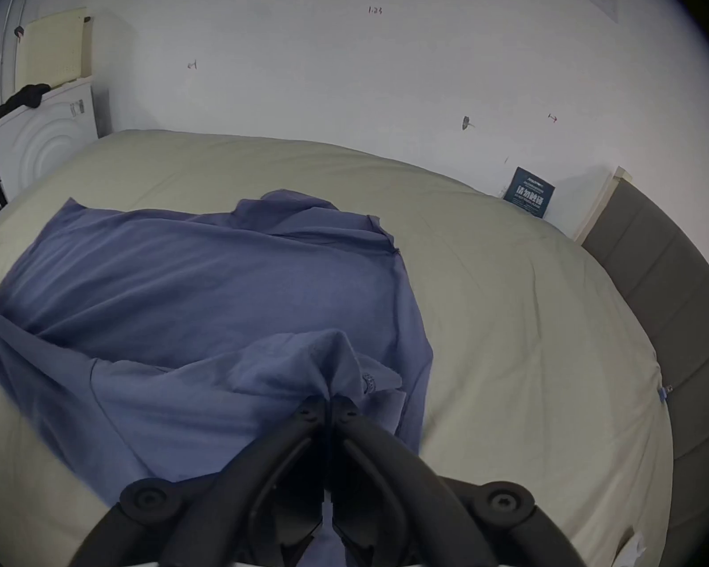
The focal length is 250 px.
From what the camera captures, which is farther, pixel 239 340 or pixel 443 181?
pixel 443 181

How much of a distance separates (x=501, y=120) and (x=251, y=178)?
2.416 feet

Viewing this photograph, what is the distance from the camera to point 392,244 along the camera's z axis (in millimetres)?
306

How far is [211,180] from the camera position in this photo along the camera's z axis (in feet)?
1.33

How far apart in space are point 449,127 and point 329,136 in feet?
1.24

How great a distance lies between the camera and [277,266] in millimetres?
259

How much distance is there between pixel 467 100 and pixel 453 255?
22.61 inches

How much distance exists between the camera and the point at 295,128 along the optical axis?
2.346 ft

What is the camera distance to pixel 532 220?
0.64 m

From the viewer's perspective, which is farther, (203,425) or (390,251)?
(390,251)

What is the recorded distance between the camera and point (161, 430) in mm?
111

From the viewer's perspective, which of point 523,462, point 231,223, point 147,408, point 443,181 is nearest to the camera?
point 147,408

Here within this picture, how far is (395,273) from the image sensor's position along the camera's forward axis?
28.3cm

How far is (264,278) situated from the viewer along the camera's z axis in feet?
0.81

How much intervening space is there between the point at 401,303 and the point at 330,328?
0.08 metres

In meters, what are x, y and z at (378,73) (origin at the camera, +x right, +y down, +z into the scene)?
(0.086, -0.617, 0.575)

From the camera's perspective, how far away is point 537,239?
0.53 meters

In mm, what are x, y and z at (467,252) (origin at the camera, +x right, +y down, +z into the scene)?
(187, -51, 391)

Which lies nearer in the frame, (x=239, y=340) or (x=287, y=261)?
(x=239, y=340)

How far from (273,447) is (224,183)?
0.46m

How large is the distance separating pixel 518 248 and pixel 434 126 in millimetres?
461

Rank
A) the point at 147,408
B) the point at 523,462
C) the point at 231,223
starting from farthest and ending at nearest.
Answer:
the point at 231,223 → the point at 523,462 → the point at 147,408

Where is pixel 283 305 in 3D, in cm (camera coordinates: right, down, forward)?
(-6.6, 2.1, 22.8)
